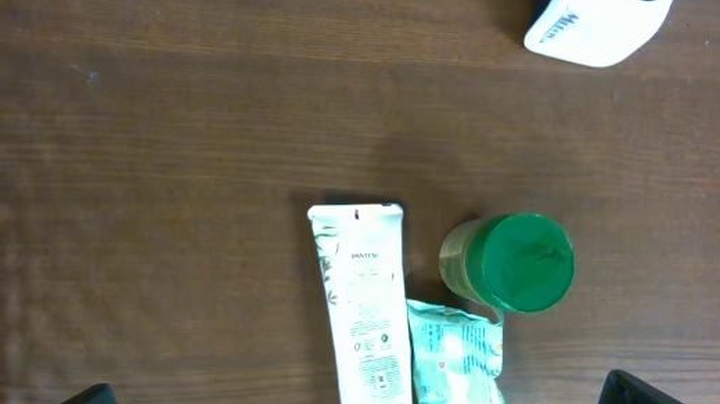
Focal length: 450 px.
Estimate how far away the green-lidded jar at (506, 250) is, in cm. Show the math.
Physical span ~ 6.0 cm
Edges: (506, 216), (506, 309)
Span in the image = 309 - 216 = 93 px
Distance from the camera = focal length * physical span / span in the image = 450 * 6.0 / 93 = 29.0 cm
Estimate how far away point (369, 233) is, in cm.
34.1
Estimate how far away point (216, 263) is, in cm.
34.7
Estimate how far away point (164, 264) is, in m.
0.342
